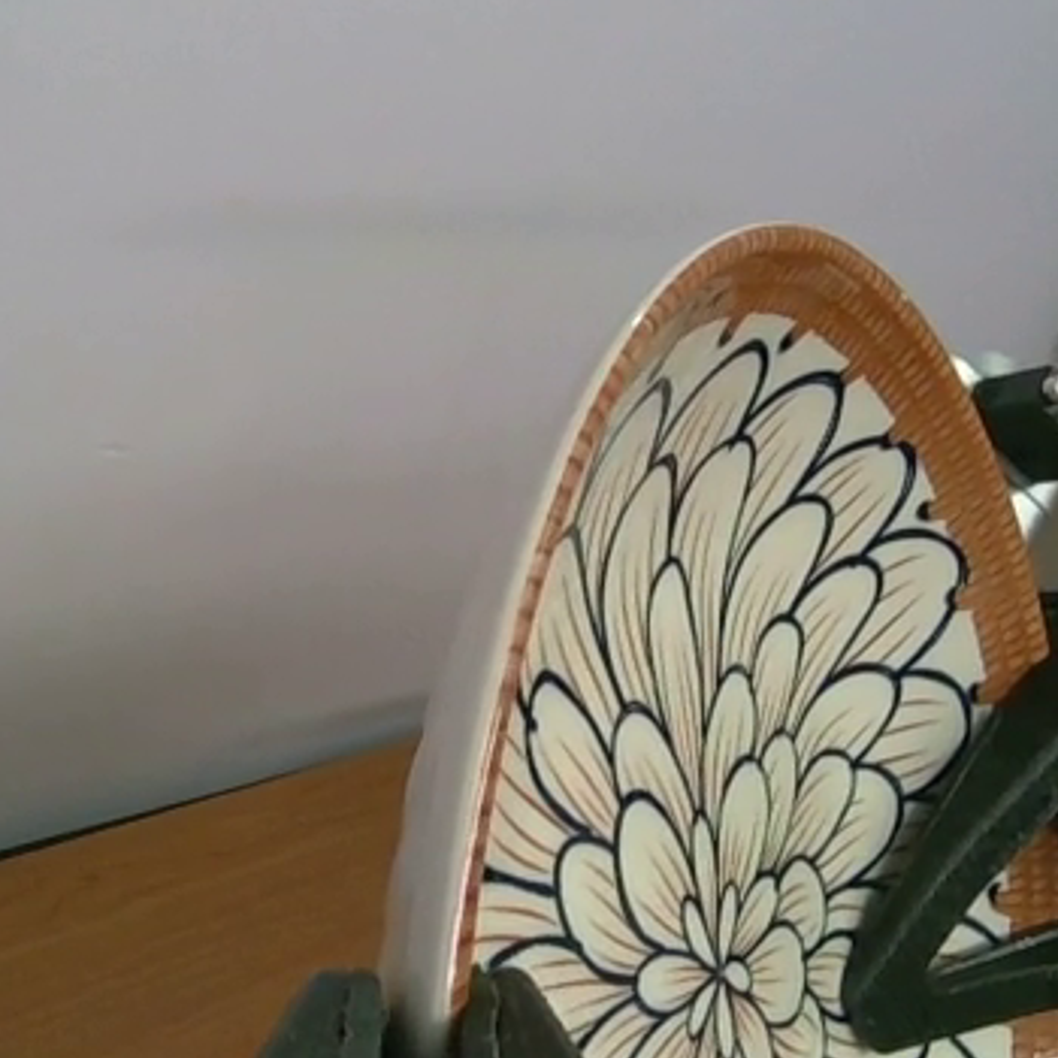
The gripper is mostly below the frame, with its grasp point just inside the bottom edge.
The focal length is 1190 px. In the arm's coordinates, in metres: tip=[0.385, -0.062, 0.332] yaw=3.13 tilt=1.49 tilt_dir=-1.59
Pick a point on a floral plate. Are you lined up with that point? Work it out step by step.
Floral plate: at (763, 612)
Going straight down, the gripper lands at: (412, 1047)
Gap right in the picture ≈ 0.056 m
Gap up in the picture ≈ 0.096 m
Picture right, in the arm's axes = (cos(yaw), sin(yaw)) = (cos(3.13), sin(3.13)) = (-1.000, 0.012)
Picture up, in the arm's axes = (-sin(yaw), cos(yaw)) = (-0.012, -1.000)
Move = gap right * picture right + gap up * picture up = 0.056 * (-1.000, 0.012) + 0.096 * (-0.012, -1.000) = (-0.057, -0.095) m
New position = tip + move = (0.385, -0.062) + (-0.057, -0.095) = (0.328, -0.157) m
Distance to move = sqrt((-0.057)^2 + (-0.095)^2) = 0.111 m
Lined up (within 0.02 m)? 0.111 >= 0.02, so no
